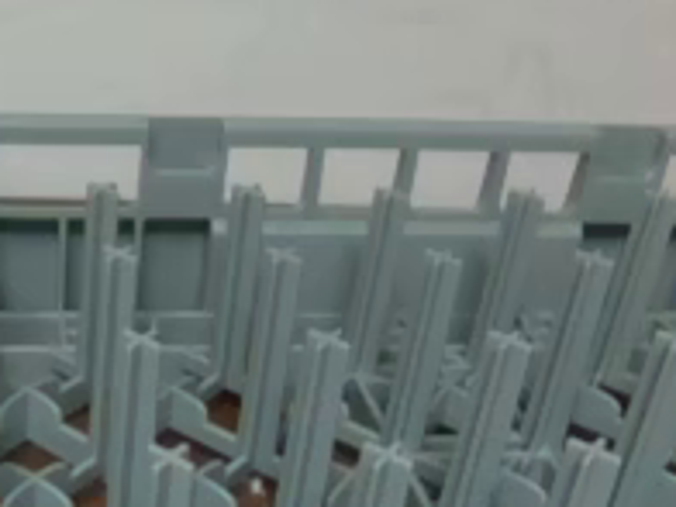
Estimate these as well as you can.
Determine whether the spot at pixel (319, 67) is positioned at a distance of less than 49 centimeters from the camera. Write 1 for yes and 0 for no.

0

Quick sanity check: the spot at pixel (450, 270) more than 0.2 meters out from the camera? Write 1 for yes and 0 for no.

1

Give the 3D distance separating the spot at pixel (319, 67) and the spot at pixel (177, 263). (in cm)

19.8 centimeters

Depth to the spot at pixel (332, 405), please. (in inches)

13.3 inches

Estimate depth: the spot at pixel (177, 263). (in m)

0.458 meters

